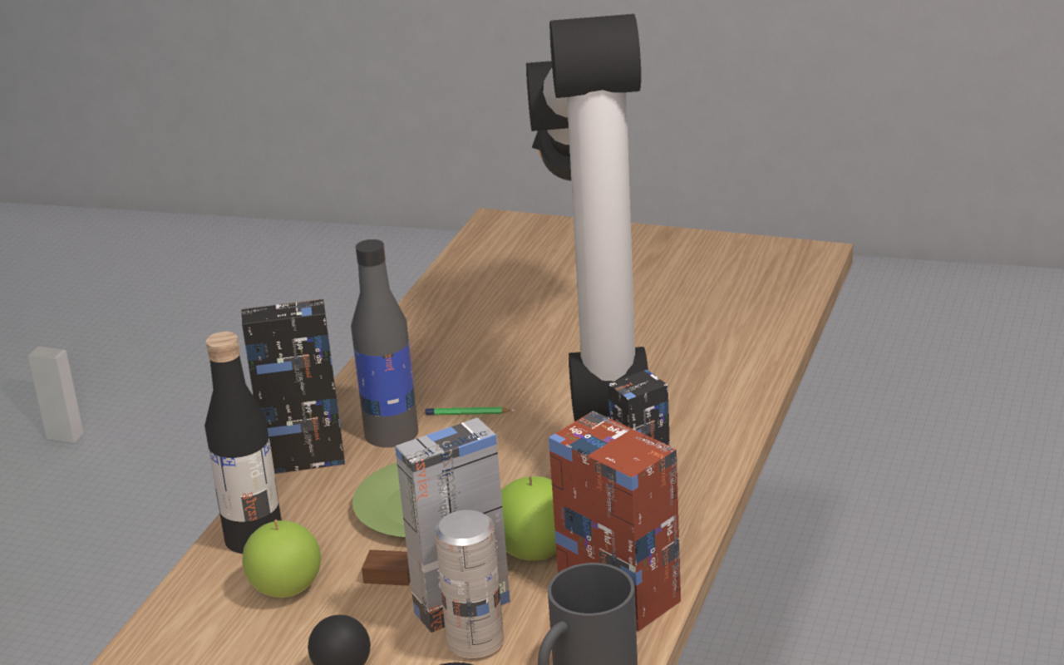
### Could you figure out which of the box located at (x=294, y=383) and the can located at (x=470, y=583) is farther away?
The box

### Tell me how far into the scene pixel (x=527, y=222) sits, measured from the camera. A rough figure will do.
About 250 centimeters

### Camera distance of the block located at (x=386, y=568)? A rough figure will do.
About 180 centimeters

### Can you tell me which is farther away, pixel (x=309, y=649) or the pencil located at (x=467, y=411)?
The pencil located at (x=467, y=411)

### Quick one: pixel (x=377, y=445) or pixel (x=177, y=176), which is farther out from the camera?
Pixel (x=177, y=176)

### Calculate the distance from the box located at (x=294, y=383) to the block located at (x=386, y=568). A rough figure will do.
About 25 centimeters

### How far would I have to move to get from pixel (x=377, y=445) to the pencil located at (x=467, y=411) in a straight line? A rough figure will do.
About 11 centimeters

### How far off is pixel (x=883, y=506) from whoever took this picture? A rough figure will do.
About 342 centimeters

